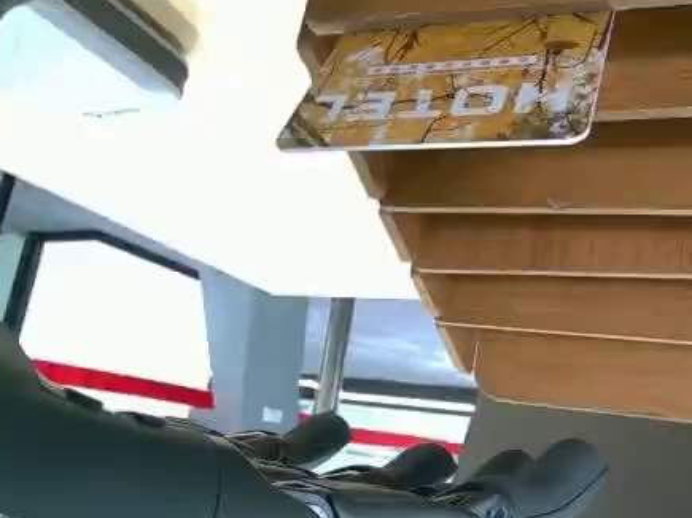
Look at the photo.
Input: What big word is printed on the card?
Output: HOTEL
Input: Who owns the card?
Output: Can't tell from the photo
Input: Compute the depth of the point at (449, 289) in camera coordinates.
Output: 8.3 inches
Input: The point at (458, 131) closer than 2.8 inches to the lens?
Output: nope
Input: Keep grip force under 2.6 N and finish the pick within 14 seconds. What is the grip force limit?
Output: 2.6 N
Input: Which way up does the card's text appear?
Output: Upside down
